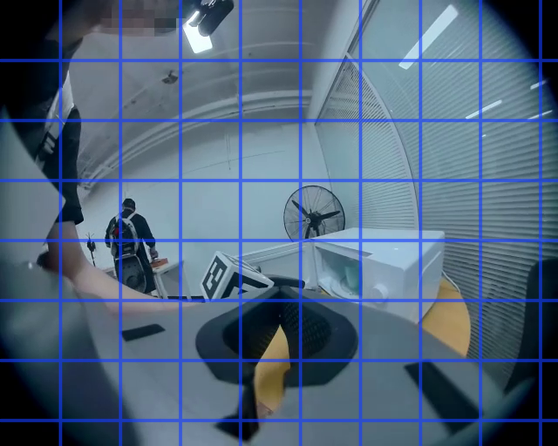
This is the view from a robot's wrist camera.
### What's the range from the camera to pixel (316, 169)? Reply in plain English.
Seen from the camera, pixel (316, 169) lies at a depth of 1.8 meters.

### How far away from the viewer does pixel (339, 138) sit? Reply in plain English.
The distance between the camera and pixel (339, 138) comes out to 1.2 meters.

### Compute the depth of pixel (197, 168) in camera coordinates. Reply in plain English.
In this image, the depth of pixel (197, 168) is roughly 1.8 meters.

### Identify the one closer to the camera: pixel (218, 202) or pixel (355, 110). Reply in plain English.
Looking at pixel (218, 202) and pixel (355, 110), the camera sits closer to pixel (355, 110).

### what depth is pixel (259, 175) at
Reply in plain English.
The photo places pixel (259, 175) at a depth of 1.8 meters.

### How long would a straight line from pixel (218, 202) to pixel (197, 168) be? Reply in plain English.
The segment joining pixel (218, 202) and pixel (197, 168) has a length of 0.7 meters.

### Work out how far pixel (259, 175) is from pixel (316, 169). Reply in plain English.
The distance separating pixel (259, 175) and pixel (316, 169) is roughly 0.8 meters.

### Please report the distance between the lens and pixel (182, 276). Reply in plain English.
Along the camera's viewing axis, pixel (182, 276) is 1.7 meters out.

